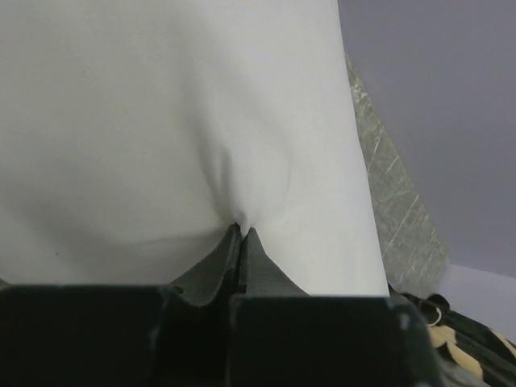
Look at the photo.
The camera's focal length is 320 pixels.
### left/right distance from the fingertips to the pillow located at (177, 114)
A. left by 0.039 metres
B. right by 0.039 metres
A

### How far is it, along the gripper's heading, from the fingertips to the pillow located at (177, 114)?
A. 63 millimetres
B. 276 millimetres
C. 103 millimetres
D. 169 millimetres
A

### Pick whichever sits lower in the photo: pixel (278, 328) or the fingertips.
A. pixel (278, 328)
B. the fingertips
A

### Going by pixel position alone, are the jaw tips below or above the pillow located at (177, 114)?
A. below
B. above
A

